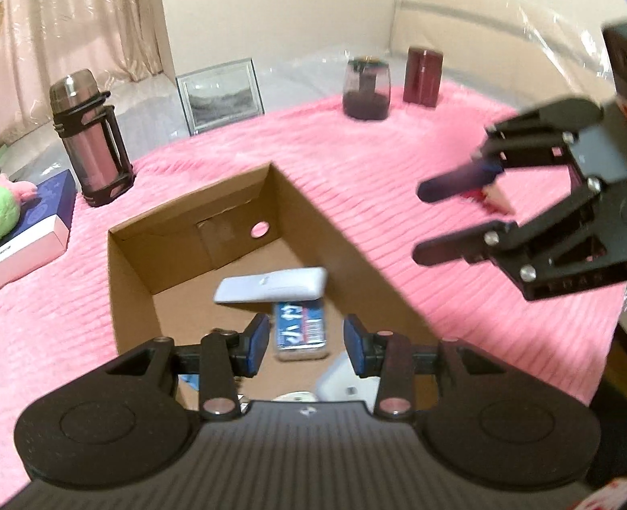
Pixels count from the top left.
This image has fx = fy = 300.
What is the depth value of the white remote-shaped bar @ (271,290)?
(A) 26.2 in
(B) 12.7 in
B
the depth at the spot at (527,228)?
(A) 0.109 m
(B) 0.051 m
A
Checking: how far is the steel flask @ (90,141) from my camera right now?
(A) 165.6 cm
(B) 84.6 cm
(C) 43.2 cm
C
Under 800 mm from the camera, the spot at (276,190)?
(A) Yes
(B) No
A
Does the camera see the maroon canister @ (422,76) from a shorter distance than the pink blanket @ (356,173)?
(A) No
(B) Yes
A
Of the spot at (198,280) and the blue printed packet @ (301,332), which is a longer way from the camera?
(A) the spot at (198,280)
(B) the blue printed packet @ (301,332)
A
